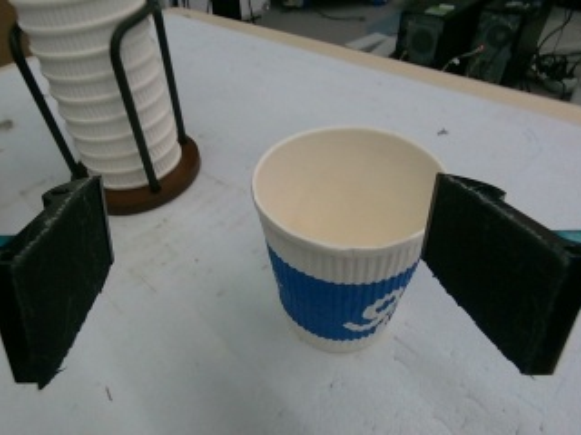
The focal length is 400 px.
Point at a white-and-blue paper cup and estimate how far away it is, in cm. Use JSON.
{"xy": [344, 178], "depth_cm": 19.2}
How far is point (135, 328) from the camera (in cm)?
22.0
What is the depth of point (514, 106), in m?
0.370
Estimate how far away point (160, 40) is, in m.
0.276
